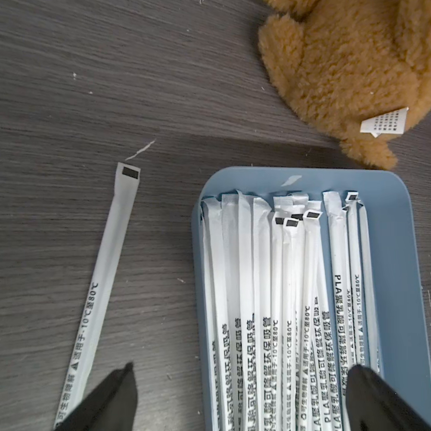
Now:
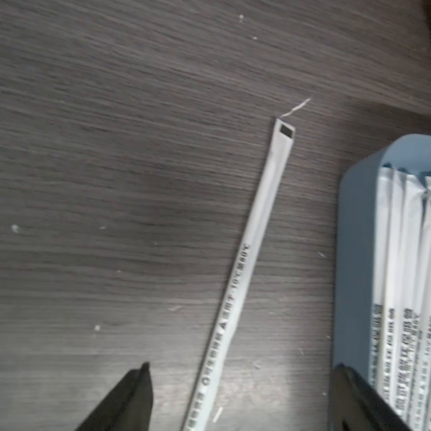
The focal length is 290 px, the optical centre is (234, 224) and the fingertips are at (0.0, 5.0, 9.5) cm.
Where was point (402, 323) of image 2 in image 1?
[262, 331]
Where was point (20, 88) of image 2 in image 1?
out of view
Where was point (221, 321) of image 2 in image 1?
[73, 362]
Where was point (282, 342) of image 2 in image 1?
[147, 370]
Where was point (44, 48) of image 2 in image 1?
out of view
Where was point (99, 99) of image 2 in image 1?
out of view
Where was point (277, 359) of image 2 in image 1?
[144, 388]
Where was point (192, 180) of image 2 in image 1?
[32, 229]
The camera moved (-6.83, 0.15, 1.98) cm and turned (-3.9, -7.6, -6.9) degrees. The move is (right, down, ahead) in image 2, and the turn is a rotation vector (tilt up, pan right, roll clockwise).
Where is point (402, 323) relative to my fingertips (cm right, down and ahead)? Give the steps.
In image 1: (262, 331)
Lens distortion: small
Without the rotation = (262, 331) rotated by (3.9, 7.6, 6.9) degrees = (288, 316)
Disparity in x = 288 - 402 = -114 px
Pixels from centre = 288 - 234 = 54 px
Depth = (focal length * move right - pixels from centre * move ahead) / disparity = (290 * (-6.83) - 54 * 1.98) / (-114) = (-1980.7 - 106.92) / (-114) = -2087.62 / (-114) = 18.3 cm
Right of the camera ~ 10.6 cm
Down from the camera ~ 5.9 cm
Offset = (right, down, depth) - fingertips = (10.6, 5.9, 18.3) - (0.0, 5.0, 9.5) = (10.6, 0.9, 8.8) cm
Between the fingers? no
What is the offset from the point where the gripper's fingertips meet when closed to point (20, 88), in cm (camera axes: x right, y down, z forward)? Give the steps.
In image 1: out of view, so can't triangulate
Estimated depth ~ 13.4 cm
Right of the camera ~ -9.9 cm
Down from the camera ~ -5.9 cm
Offset = (right, down, depth) - fingertips = (-9.9, -5.9, 13.4) - (0.0, 5.0, 9.5) = (-9.9, -10.9, 3.9) cm
Between the fingers? no
